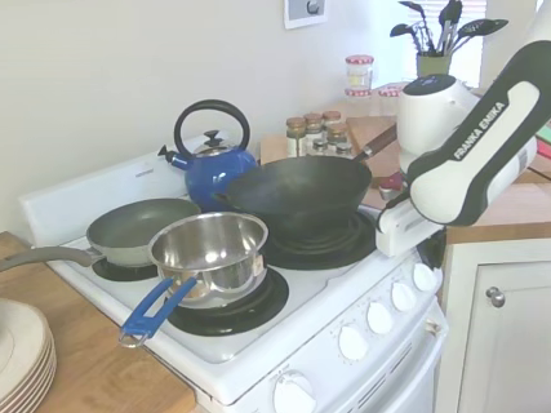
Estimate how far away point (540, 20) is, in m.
0.462
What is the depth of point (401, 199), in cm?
73.1
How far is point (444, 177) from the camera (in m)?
0.564
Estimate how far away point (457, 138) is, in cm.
53.8
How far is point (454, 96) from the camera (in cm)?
63.3
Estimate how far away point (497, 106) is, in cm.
49.1
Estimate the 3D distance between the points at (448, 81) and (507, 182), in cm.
14.5
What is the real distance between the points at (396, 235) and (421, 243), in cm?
10.6
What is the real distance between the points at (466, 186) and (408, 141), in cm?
14.8
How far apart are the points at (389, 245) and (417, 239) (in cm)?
5.4
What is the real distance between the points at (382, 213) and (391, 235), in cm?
3.7
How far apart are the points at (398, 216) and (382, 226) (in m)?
0.027
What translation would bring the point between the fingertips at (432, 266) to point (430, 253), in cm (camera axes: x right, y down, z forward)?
-1.9, -2.8, -4.2
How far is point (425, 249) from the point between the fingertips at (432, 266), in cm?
5.6
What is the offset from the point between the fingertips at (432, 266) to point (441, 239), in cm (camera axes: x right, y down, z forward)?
0.0, -5.1, -4.2
